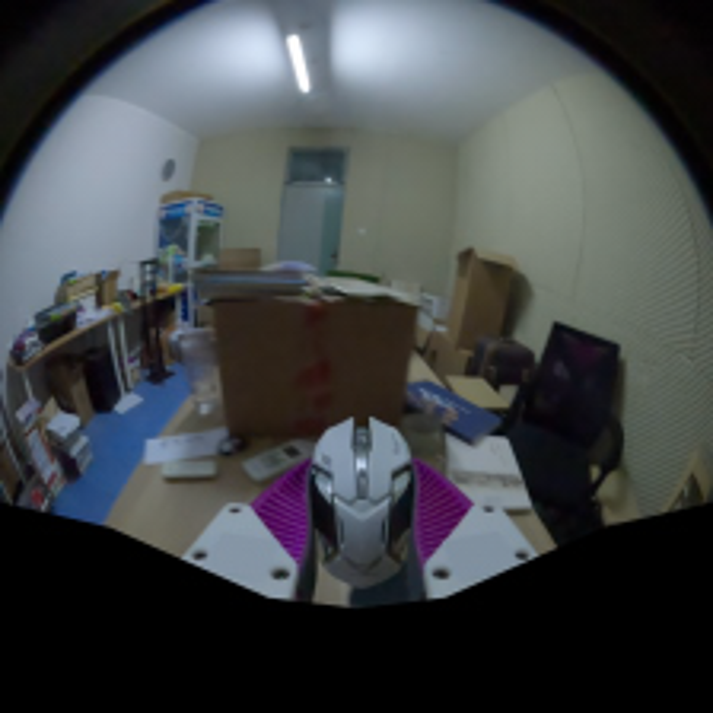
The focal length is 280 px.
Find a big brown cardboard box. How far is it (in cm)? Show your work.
Location: (288, 367)
Edge pixels: (221, 367), (405, 367)
Size in pixels = 405 - 221 = 184 px
Actual size ≈ 38.8 cm
Distance from the camera = focal length * actual size / size in pixels = 280 * 38.8 / 184 = 59.0 cm
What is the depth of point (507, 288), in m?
1.956
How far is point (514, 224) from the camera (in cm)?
202.9
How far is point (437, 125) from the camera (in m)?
2.738
